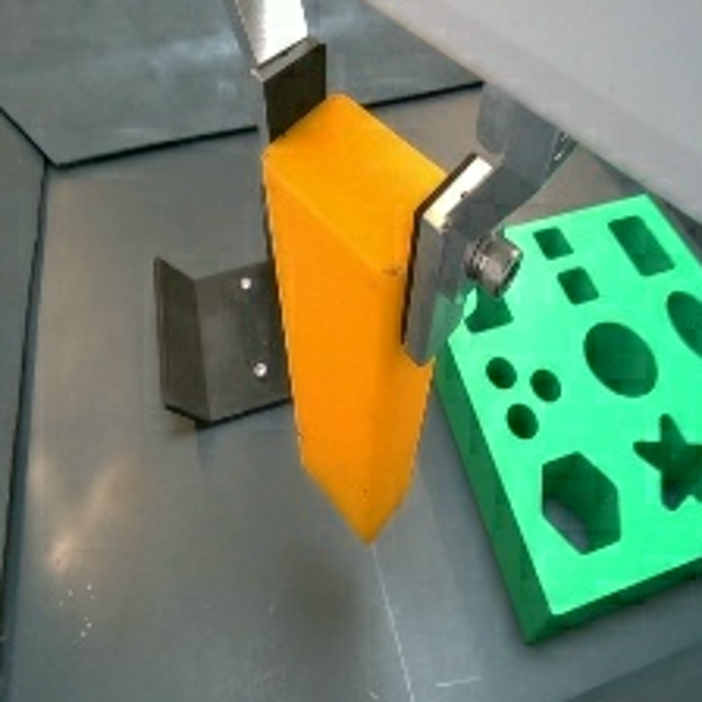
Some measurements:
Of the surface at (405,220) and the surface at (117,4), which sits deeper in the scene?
surface at (117,4)
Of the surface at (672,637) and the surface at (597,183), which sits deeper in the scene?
surface at (597,183)
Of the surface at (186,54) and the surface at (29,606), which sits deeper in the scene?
surface at (186,54)
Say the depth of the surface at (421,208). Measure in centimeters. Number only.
11.3
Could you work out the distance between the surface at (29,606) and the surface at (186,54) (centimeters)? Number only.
44.0
